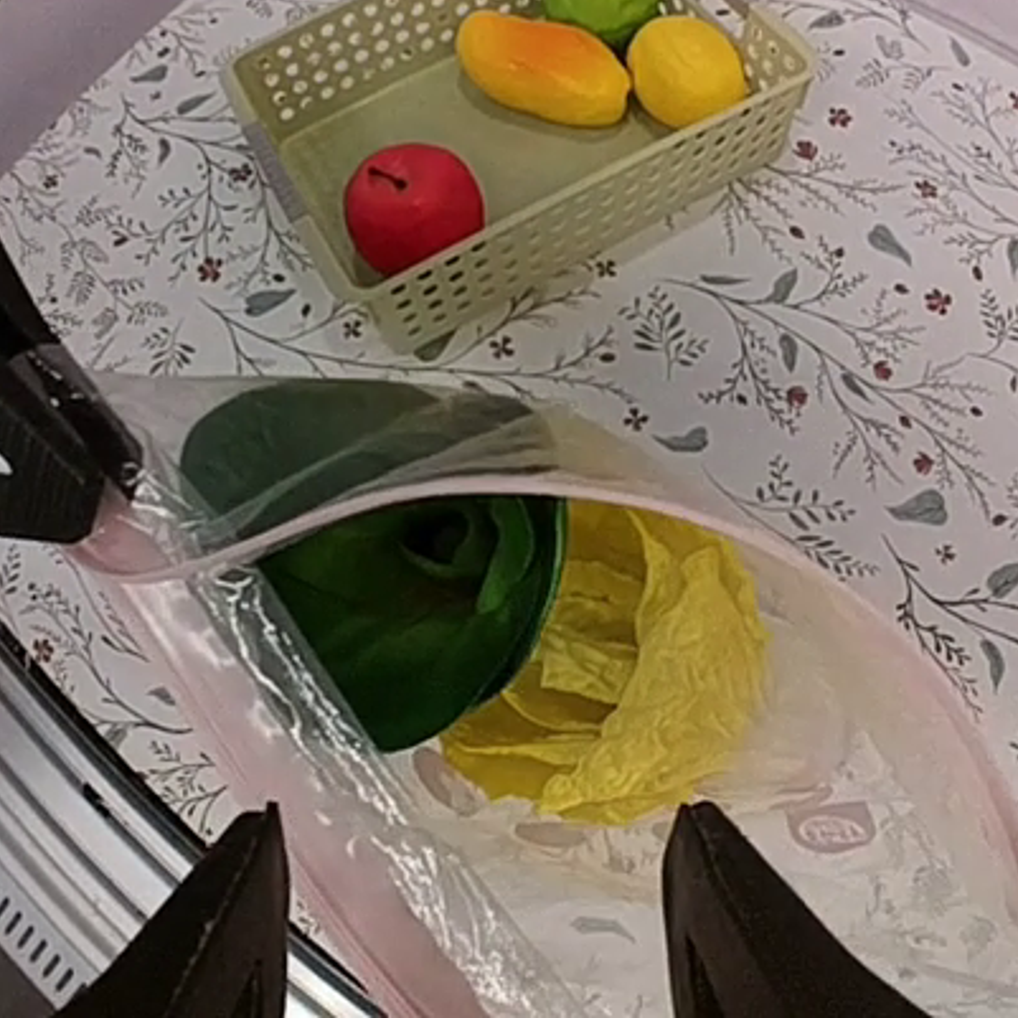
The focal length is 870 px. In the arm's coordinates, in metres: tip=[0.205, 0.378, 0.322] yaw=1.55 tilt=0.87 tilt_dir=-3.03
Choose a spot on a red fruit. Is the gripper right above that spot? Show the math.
Red fruit: pixel (412, 194)
Spot straight below the gripper: (573, 785)
Offset right in the picture ≈ -0.063 m
Offset up in the picture ≈ 0.288 m
Picture right, in the arm's axes = (cos(yaw), sin(yaw)) = (cos(1.55), sin(1.55)) = (0.021, 1.000)
Picture up, in the arm's axes = (-sin(yaw), cos(yaw)) = (-1.000, 0.021)
Move = offset right × picture right + offset up × picture up = -0.063 × (0.021, 1.000) + 0.288 × (-1.000, 0.021) = (-0.289, -0.057) m
Target = tip + move = (0.205, 0.378) + (-0.289, -0.057) = (-0.084, 0.321) m
Length of the move = √((-0.289)² + (-0.057)²) = 0.295 m
Lined up (within 0.02 m)? 0.295 ≥ 0.02, so no
